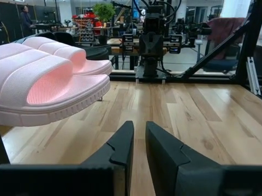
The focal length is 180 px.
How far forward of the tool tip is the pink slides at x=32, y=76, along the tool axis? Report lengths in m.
approximately 0.063 m
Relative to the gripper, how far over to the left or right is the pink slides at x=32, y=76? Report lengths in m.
left: 0.097 m
